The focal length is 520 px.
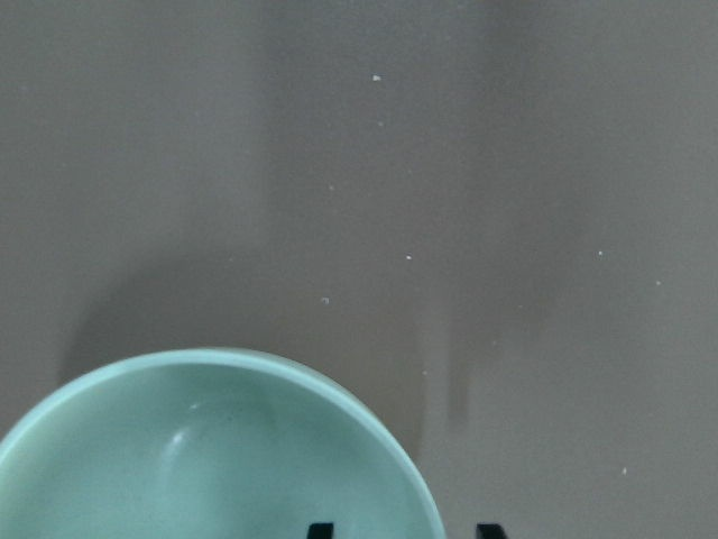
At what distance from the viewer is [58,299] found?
0.189 meters

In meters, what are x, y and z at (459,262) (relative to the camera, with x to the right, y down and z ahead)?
(0.036, -0.002, 0.189)

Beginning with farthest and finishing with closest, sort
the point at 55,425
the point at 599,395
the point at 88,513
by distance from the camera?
the point at 599,395, the point at 88,513, the point at 55,425

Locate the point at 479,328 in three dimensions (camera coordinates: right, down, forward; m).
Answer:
(0.044, 0.022, 0.191)

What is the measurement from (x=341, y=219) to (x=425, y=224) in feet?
0.100

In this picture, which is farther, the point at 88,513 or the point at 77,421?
the point at 88,513

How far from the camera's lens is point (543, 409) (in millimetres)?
195

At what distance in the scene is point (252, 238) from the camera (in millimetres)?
188

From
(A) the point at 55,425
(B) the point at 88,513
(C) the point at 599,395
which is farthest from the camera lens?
(C) the point at 599,395

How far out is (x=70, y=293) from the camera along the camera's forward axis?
189 millimetres

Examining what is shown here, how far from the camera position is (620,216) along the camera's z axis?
7.38 inches

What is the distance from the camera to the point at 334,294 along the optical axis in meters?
0.190

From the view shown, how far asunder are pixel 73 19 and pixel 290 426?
16.2 cm

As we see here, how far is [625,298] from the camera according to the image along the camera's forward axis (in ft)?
0.625

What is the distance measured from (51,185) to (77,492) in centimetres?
10.5

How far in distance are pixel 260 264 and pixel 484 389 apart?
95mm

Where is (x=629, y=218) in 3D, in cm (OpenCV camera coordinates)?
(9.8, -1.8, 18.8)

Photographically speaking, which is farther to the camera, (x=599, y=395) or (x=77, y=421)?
(x=599, y=395)

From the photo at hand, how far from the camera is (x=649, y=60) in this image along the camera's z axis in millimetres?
182

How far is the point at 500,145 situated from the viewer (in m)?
0.185

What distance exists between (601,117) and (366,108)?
0.274 ft

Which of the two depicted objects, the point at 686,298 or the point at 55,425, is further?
the point at 686,298

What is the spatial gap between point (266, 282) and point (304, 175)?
0.041m
